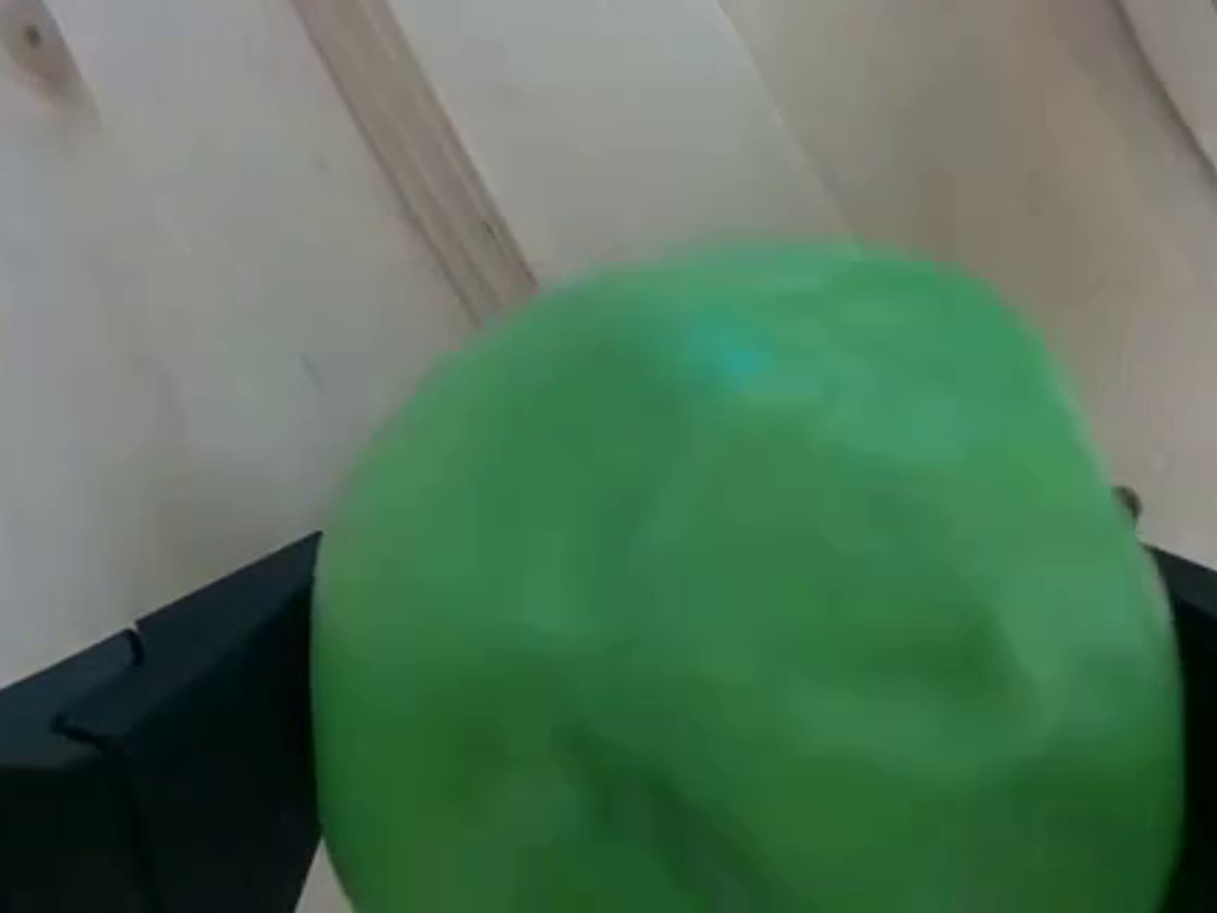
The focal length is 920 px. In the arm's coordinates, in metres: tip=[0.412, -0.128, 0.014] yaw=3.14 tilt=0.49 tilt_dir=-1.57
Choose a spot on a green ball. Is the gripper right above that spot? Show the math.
Green ball: at (749, 661)
Where the gripper would land: (723, 557)
Error right in the picture ≈ -0.002 m
Error up in the picture ≈ -0.006 m
Picture right, in the arm's axes = (cos(yaw), sin(yaw)) = (cos(3.14), sin(3.14)) = (-1.000, 0.002)
Picture up, in the arm's axes = (-sin(yaw), cos(yaw)) = (-0.002, -1.000)
Move = error right × picture right + error up × picture up = -0.002 × (-1.000, 0.002) + (-0.006) × (-0.002, -1.000) = (0.002, 0.006) m
Target = tip + move = (0.412, -0.128) + (0.002, 0.006) = (0.414, -0.122) m
Distance to move = √(0.002² + 0.006²) = 0.006 m
Lined up (within 0.02 m)? 0.006 < 0.02, so yes
